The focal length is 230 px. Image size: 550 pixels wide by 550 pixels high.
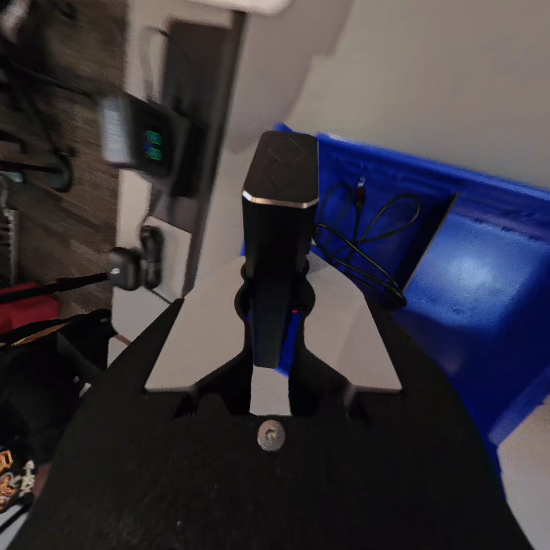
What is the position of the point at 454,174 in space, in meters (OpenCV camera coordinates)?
(0.116, -0.065, 0.149)

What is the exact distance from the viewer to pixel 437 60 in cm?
21.3

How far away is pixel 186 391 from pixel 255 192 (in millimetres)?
60

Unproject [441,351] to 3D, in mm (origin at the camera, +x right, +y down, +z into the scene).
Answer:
(194, 90, 269)

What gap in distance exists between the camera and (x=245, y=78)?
277 mm

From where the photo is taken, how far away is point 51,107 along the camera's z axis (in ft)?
4.331

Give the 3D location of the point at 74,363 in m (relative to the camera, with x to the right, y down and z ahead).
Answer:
(-0.618, 0.274, 0.712)

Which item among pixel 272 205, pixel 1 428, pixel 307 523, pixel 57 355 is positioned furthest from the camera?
pixel 57 355

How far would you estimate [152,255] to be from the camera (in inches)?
14.64

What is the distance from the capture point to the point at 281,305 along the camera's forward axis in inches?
4.35

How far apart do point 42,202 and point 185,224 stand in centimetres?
193.2

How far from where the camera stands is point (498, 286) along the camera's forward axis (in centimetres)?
23.6

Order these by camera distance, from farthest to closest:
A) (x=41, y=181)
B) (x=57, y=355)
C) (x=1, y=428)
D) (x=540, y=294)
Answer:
(x=41, y=181)
(x=57, y=355)
(x=1, y=428)
(x=540, y=294)

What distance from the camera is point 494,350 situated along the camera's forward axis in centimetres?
24.7

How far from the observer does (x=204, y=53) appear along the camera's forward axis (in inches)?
11.33

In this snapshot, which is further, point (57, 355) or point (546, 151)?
point (57, 355)

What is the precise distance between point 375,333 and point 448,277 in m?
0.231

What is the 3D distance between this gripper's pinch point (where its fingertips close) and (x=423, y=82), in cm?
23.8

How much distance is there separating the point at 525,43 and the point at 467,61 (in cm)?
3.9

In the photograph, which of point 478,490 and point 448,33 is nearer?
point 478,490

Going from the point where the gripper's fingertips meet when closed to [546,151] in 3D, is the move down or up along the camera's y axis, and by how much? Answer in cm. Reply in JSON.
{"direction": "up", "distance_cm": 9.8}

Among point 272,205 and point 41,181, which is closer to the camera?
point 272,205

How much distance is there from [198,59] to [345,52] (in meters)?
0.184

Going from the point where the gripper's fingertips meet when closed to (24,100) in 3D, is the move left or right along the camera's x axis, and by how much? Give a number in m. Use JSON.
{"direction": "left", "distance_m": 1.280}

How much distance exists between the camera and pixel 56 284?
0.666m

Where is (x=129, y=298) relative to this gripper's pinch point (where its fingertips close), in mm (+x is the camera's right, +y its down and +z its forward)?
(-280, 56, 305)

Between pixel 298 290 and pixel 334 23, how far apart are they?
0.964 ft
